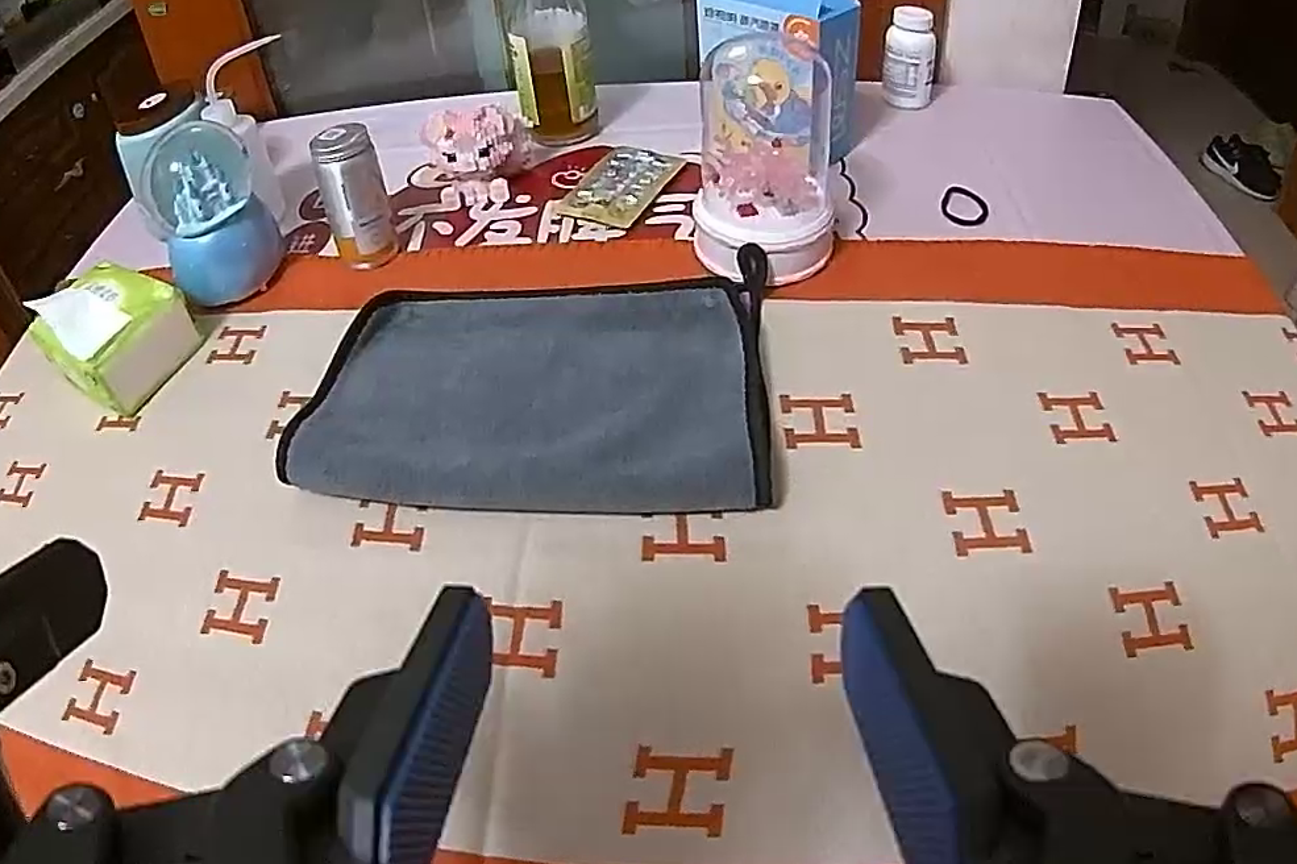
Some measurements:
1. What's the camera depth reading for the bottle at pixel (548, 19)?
The distance between the lens and the bottle at pixel (548, 19) is 25.9 inches.
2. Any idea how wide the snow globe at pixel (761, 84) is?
The physical width of the snow globe at pixel (761, 84) comes out to 3.4 inches.
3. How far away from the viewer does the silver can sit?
In camera coordinates, the silver can has a depth of 22.7 inches.
